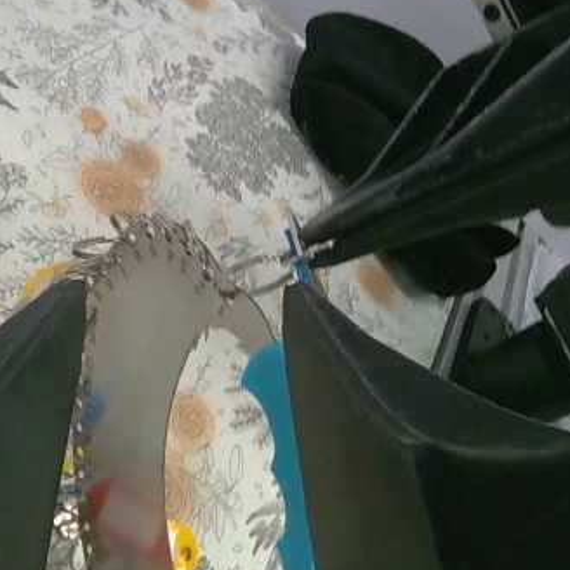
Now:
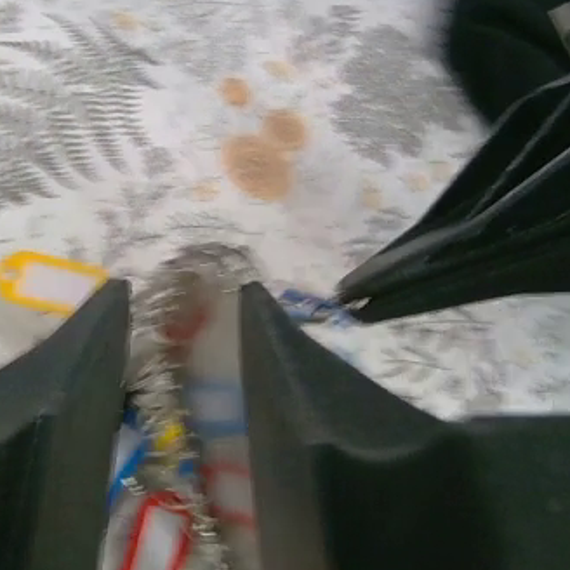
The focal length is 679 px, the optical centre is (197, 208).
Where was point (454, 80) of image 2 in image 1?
[299, 131]
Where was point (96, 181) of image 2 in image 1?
out of view
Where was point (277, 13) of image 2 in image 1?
[137, 55]
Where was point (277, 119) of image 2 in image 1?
[133, 148]
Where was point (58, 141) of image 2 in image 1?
out of view
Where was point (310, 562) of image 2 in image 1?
on the gripper
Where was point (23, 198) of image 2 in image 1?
out of view
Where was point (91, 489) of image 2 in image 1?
on the gripper
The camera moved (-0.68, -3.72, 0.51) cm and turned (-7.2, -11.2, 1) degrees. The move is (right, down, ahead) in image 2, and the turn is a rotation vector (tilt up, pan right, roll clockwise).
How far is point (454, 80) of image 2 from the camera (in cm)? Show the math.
Same point in image 1: (299, 131)
Lens distortion: small
Corrected for the turn = (299, 131) rotated by (7.2, 11.2, -1) degrees = (443, 33)
Disparity in y = 33 - 80 = -47 px
Pixels from centre = 33 - 208 = -175 px
Depth = (focal length · move down - pixels from centre · move ahead) / disparity = (679 · (-3.72) - (-175) · 0.51) / (-47) = (-2525.88 - (-89.25)) / (-47) = -2436.63 / (-47) = 51.8 cm
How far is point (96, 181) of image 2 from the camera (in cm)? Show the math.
Same point in image 1: out of view, so can't triangulate
Depth by eye ≈ 34.2 cm
